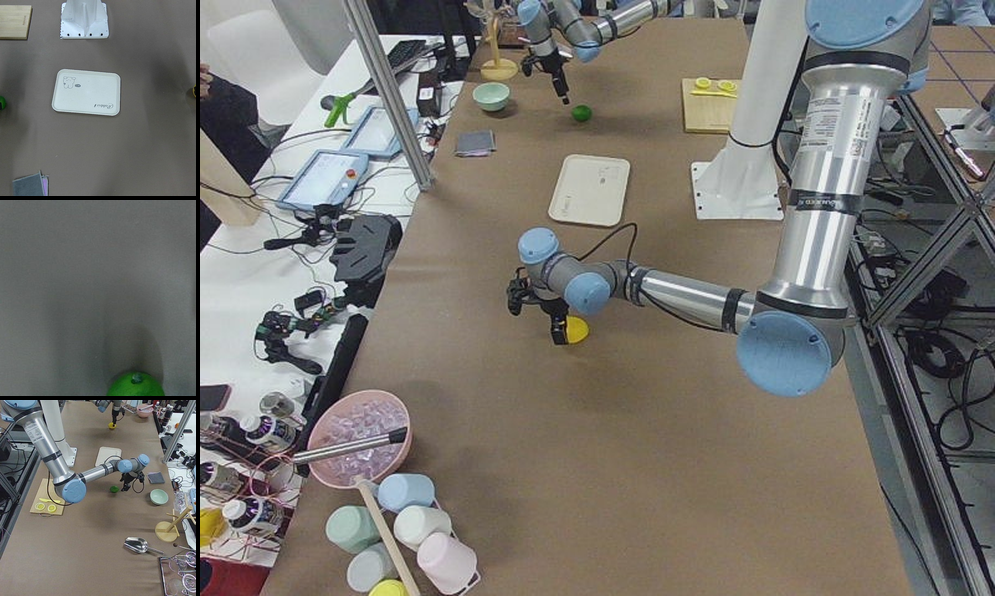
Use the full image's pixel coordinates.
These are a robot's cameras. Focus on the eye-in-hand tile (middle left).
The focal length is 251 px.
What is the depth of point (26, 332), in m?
0.216
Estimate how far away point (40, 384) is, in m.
0.234
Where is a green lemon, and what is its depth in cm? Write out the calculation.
Pixel: (135, 391)
Edge pixels: (108, 389), (162, 389)
Apparent size = 162 - 108 = 54 px
Physical size: about 4.3 cm
Distance from the camera = focal length * physical size / apparent size = 251 * 4.3 / 54 = 20.0 cm
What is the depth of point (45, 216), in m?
0.181
